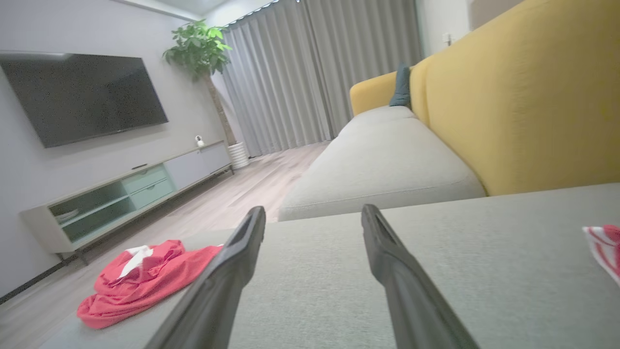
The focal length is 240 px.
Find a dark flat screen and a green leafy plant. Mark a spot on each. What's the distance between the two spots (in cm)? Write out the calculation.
Dark flat screen: at (82, 96), depth ~ 200.5 cm
Green leafy plant: at (198, 48), depth ~ 303.6 cm
Difference across the image ~ 116.3 cm
Depth difference = 303.6 - 200.5 = 103.1 cm
Total distance = sqrt(difference across the image**2 + depth difference**2) = sqrt(116.3**2 + 103.1**2) = 155.4 cm
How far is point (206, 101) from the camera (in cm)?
349.0
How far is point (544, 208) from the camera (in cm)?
31.4
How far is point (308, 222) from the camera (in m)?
0.487
